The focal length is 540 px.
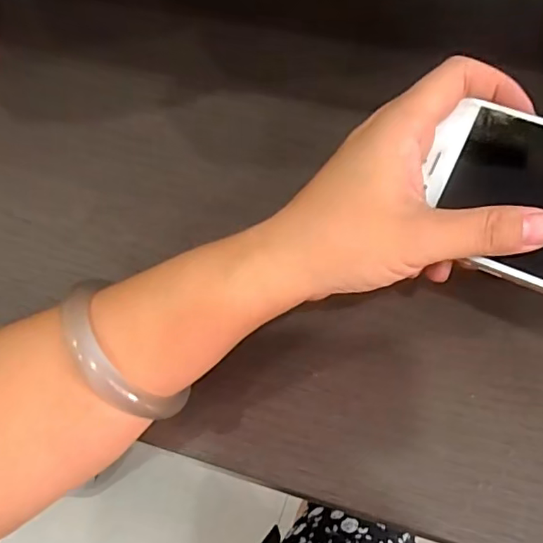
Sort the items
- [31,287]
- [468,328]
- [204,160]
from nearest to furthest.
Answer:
[468,328], [31,287], [204,160]

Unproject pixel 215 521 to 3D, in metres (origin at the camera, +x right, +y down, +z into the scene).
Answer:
(-0.104, 0.491, 1.028)

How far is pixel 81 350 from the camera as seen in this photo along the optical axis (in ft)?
0.72

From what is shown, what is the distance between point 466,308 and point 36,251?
0.25 m

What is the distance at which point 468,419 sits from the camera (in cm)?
24.4

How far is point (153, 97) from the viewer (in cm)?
38.8

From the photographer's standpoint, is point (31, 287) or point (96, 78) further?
point (96, 78)

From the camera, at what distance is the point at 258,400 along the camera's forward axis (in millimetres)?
262

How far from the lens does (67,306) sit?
22.8cm

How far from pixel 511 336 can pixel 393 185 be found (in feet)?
0.37

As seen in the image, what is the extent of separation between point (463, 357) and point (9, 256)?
0.26 meters

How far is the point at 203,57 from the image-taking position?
0.41 meters

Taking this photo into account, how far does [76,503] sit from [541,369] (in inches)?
39.86

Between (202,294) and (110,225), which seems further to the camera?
(110,225)

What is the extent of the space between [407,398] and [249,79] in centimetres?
24.9

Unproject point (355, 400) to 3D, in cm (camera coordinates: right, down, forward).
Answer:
(4.2, 6.4, 25.6)

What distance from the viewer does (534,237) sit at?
0.20m

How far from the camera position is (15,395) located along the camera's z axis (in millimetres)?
223

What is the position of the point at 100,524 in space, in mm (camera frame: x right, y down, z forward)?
(-322, 493, 1035)

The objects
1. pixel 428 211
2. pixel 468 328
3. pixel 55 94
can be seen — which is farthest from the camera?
pixel 55 94

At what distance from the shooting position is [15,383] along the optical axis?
0.22 meters

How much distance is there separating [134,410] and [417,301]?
14.9cm

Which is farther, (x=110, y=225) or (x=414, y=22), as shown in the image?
(x=414, y=22)
